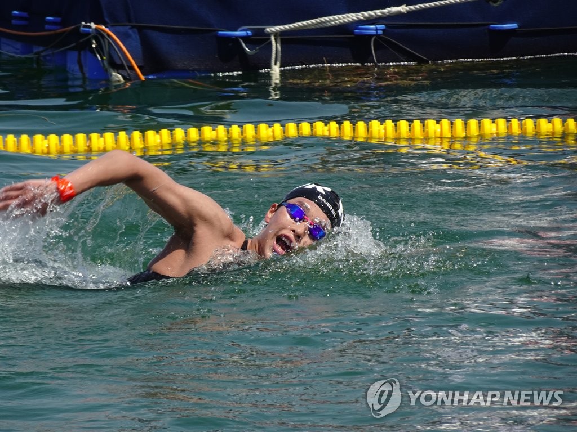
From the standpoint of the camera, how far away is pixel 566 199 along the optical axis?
473 inches

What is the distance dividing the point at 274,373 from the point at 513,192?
23.0ft

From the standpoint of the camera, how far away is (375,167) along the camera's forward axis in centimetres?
1441

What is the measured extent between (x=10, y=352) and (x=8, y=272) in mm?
2520

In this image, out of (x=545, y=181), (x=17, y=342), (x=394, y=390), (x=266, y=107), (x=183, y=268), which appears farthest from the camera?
(x=266, y=107)

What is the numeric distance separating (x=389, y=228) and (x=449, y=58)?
1219cm

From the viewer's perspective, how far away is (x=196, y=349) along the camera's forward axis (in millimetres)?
6488

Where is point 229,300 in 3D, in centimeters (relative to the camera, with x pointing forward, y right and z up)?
(781, -30, -43)

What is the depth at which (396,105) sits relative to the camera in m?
18.7

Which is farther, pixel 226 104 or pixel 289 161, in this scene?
pixel 226 104

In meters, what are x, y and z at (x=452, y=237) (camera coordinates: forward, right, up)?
(10.49, 1.13, -0.15)

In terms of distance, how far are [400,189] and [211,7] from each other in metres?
9.02

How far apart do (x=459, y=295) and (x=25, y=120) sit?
10.6 m

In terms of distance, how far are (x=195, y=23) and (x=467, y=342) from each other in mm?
15349

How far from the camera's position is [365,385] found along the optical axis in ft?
18.9

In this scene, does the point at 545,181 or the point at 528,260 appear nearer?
the point at 528,260

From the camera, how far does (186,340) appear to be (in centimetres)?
670

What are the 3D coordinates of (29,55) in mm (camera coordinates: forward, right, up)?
(23922, -4087, 2540)

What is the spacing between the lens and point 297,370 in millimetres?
6078

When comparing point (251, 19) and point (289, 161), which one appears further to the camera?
point (251, 19)

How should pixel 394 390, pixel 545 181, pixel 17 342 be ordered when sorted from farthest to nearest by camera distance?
pixel 545 181 → pixel 17 342 → pixel 394 390

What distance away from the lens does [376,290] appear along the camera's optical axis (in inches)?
317

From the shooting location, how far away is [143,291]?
805cm
